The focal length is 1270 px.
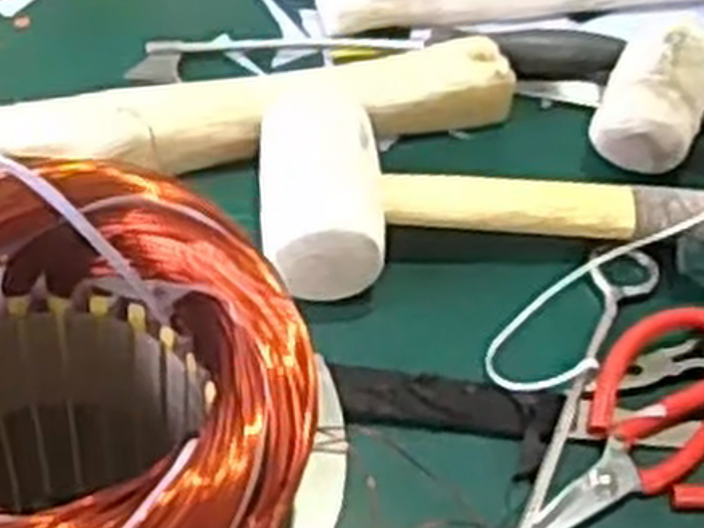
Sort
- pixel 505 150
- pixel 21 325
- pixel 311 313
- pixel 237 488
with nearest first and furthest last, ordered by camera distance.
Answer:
pixel 237 488 → pixel 21 325 → pixel 311 313 → pixel 505 150

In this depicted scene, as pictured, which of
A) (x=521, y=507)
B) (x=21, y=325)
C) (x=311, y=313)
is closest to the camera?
(x=21, y=325)

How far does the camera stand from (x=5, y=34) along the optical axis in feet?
2.226

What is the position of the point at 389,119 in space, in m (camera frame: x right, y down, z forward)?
(0.018, -0.070, 0.636)

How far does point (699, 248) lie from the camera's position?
0.593m

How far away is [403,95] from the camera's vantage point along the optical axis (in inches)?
25.04

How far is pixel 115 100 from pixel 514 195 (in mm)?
193

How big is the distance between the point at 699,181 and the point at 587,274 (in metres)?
0.088

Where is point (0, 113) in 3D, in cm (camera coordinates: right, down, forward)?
(-16.5, -7.1, 59.3)

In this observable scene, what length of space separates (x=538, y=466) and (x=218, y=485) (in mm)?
253

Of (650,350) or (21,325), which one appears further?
(650,350)

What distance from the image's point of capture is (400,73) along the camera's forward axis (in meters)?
0.641

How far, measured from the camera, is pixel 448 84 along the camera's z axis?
0.643 m

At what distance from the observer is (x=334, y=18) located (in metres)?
0.700

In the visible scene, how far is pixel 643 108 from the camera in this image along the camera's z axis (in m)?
0.622

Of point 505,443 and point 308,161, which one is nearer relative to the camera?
point 505,443

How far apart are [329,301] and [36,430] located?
181mm

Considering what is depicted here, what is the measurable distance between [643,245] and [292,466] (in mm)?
329

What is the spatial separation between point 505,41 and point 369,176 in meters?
0.144

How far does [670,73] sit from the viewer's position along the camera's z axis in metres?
0.626

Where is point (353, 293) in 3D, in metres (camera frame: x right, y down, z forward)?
(0.000, 0.013, 0.558)

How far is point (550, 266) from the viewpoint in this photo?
0.595 meters

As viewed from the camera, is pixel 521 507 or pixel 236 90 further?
pixel 236 90
